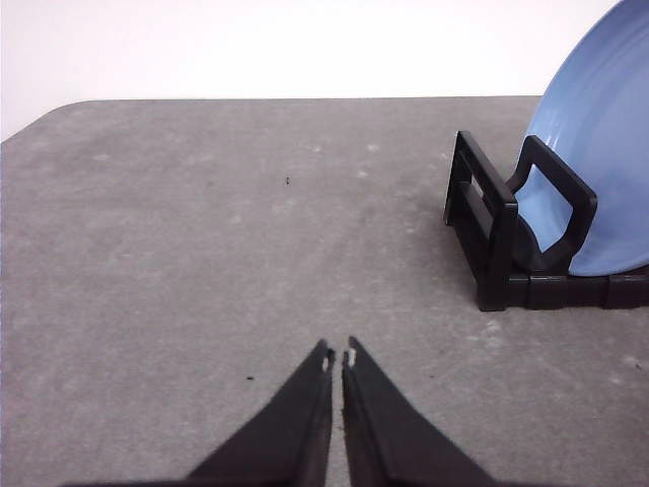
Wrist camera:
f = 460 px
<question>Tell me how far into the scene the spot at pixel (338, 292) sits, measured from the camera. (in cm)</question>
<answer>31.7 centimetres.</answer>
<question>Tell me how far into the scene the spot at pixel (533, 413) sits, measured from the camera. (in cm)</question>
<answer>23.6 centimetres.</answer>
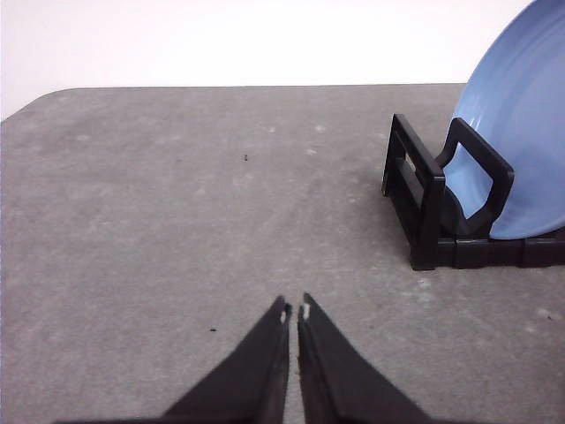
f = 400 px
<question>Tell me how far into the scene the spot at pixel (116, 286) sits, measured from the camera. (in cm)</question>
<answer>28.8 centimetres.</answer>
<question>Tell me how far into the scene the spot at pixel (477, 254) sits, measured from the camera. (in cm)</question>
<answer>29.8 centimetres.</answer>
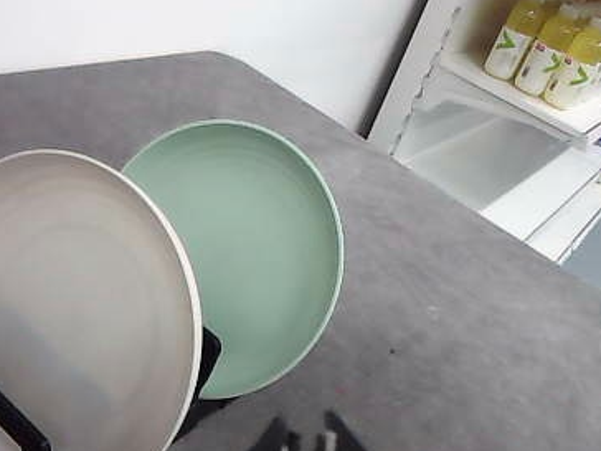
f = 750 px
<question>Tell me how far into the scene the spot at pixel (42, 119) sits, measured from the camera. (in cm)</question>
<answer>82.5 centimetres.</answer>
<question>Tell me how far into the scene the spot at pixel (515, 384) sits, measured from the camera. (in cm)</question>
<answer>72.6 centimetres.</answer>
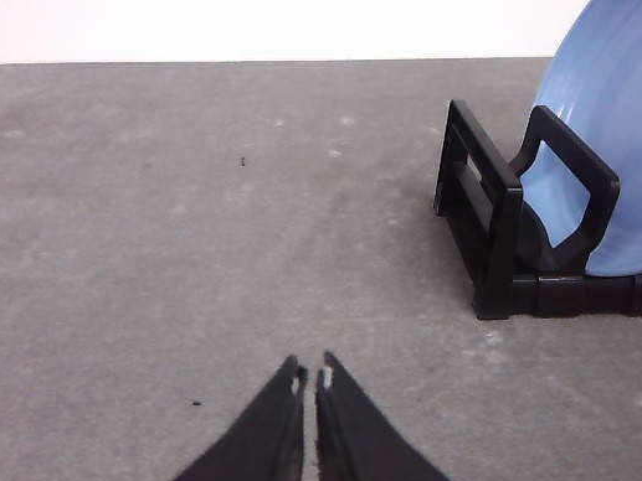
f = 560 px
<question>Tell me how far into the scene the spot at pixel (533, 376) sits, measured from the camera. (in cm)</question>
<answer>27.1 centimetres.</answer>
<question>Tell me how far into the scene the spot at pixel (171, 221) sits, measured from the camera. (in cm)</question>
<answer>38.2 centimetres.</answer>
